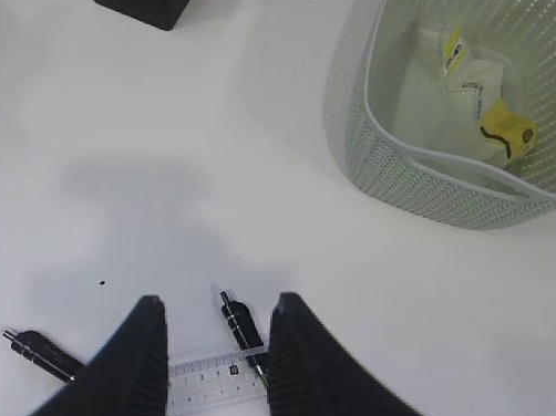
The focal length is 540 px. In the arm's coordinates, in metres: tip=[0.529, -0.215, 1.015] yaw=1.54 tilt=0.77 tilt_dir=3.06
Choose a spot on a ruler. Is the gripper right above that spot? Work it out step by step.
Ruler: pixel (213, 383)
Going straight down, the gripper lands at: (192, 363)
Error right in the image ≈ 0.013 m
Error up in the image ≈ -0.012 m
Image right, in the arm's axes = (cos(yaw), sin(yaw)) = (cos(1.54), sin(1.54)) = (0.031, 1.000)
Image up, in the arm's axes = (-sin(yaw), cos(yaw)) = (-1.000, 0.031)
Move = error right × image right + error up × image up = 0.013 × (0.031, 1.000) + (-0.012) × (-1.000, 0.031) = (0.012, 0.013) m
New position = tip + move = (0.529, -0.215) + (0.012, 0.013) = (0.541, -0.202) m
Distance to move = √(0.012² + 0.013²) = 0.018 m
Lined up (within 0.02 m)? 0.018 < 0.02, so yes
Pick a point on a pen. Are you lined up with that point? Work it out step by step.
Pen: pixel (33, 345)
Going straight down, the gripper lands at: (192, 363)
Error right in the image ≈ -0.095 m
Error up in the image ≈ 0.012 m
Image right, in the arm's axes = (cos(yaw), sin(yaw)) = (cos(1.54), sin(1.54)) = (0.031, 1.000)
Image up, in the arm's axes = (-sin(yaw), cos(yaw)) = (-1.000, 0.031)
Move = error right × image right + error up × image up = -0.095 × (0.031, 1.000) + 0.012 × (-1.000, 0.031) = (-0.015, -0.095) m
New position = tip + move = (0.529, -0.215) + (-0.015, -0.095) = (0.514, -0.310) m
Distance to move = √((-0.015)² + (-0.095)²) = 0.096 m
Lined up (within 0.02 m)? 0.096 ≥ 0.02, so no
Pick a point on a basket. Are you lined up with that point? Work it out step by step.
Basket: pixel (513, 8)
Going straight down, the gripper lands at: (192, 363)
Error right in the image ≈ 0.260 m
Error up in the image ≈ 0.272 m
Image right, in the arm's axes = (cos(yaw), sin(yaw)) = (cos(1.54), sin(1.54)) = (0.031, 1.000)
Image up, in the arm's axes = (-sin(yaw), cos(yaw)) = (-1.000, 0.031)
Move = error right × image right + error up × image up = 0.260 × (0.031, 1.000) + 0.272 × (-1.000, 0.031) = (-0.264, 0.268) m
New position = tip + move = (0.529, -0.215) + (-0.264, 0.268) = (0.265, 0.053) m
Distance to move = √((-0.264)² + 0.268²) = 0.376 m
Lined up (within 0.02 m)? 0.376 ≥ 0.02, so no
